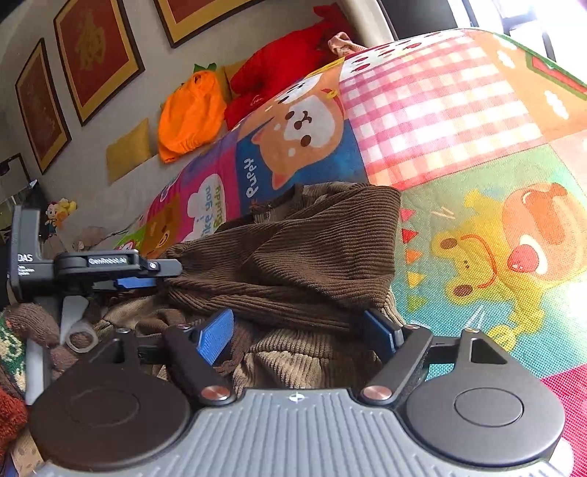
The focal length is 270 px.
Q1. Next: depth of point (284, 18) minus depth of point (142, 296).
A1. 581 mm

Q2. Guess how far the yellow cushion at (128, 150) is from the lens.
A2. 1196 mm

Q3. In terms of distance to the camera, which is greater: point (213, 195) or the red plush at (279, 80)?
A3. the red plush at (279, 80)

Q4. Compute the depth of the orange cushion at (191, 109) in camera coordinates.
A4. 964 mm

Q5. how far away is point (471, 68) from the camera in this shot
A5. 208 mm

